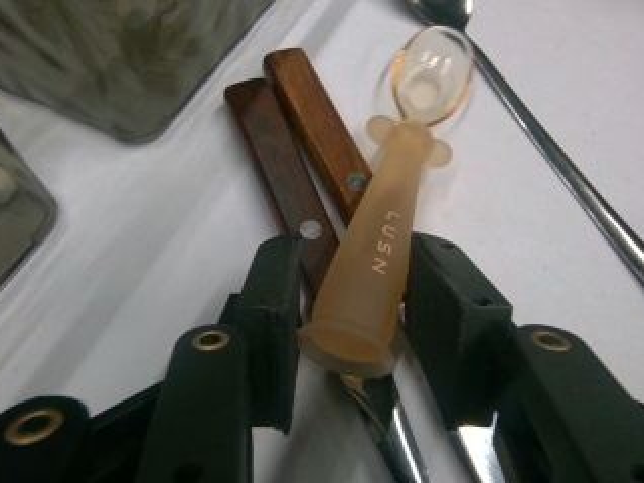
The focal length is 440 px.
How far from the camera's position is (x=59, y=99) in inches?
5.33

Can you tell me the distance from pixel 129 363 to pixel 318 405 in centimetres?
4.9

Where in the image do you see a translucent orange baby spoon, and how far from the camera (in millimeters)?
(393,202), 95 millimeters

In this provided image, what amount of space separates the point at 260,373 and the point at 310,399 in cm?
4.1

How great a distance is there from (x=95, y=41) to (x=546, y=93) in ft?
0.51

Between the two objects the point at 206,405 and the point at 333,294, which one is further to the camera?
the point at 333,294

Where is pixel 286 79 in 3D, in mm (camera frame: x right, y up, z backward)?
(-12, 53, -144)

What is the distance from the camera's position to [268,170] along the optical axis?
0.418ft

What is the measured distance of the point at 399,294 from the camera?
87mm

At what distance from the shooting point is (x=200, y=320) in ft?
0.38

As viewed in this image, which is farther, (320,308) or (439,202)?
(439,202)

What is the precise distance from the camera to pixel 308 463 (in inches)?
3.99

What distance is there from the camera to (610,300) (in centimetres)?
12.8

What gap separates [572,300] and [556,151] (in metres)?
0.06

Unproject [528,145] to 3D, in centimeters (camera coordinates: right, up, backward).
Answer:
(7.2, 3.4, -15.4)

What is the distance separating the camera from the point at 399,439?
0.10m

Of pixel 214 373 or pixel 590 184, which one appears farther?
pixel 590 184

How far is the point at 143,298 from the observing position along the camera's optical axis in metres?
0.12
